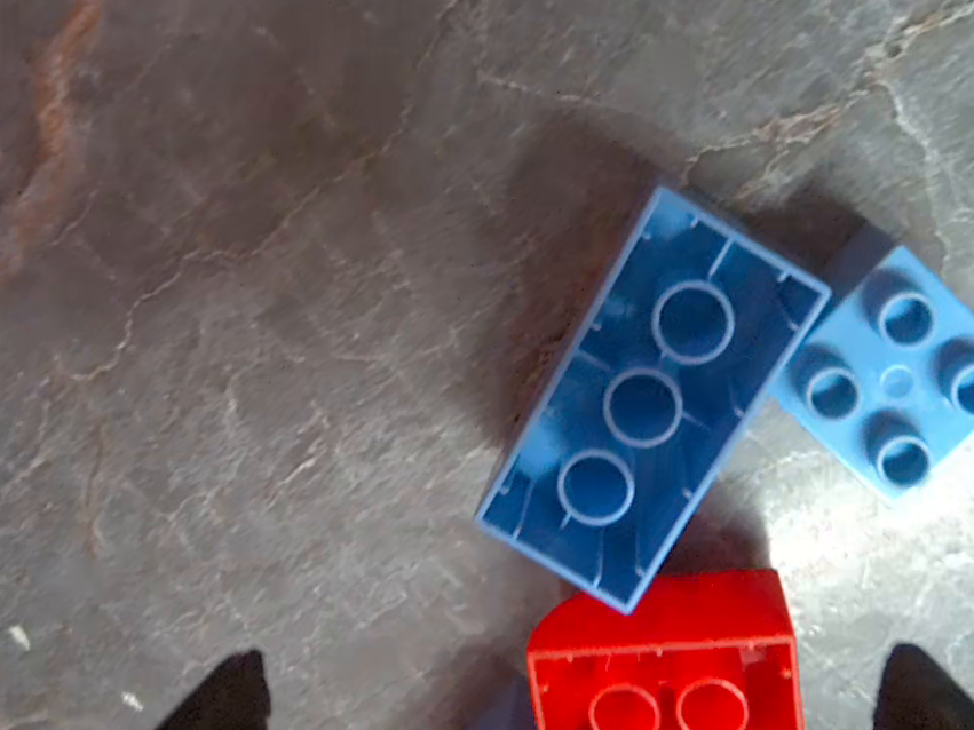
Operator: Measure the blue brick near (706, 308) for me, longest side.
Robot: 6.4 cm
Operator: Jaw opening for the blue brick near (706, 308)?
Robot: 3.2 cm
Operator: How far is the red lego near (667, 690) from the blue brick near (706, 308)?
Robot: 7.5 cm
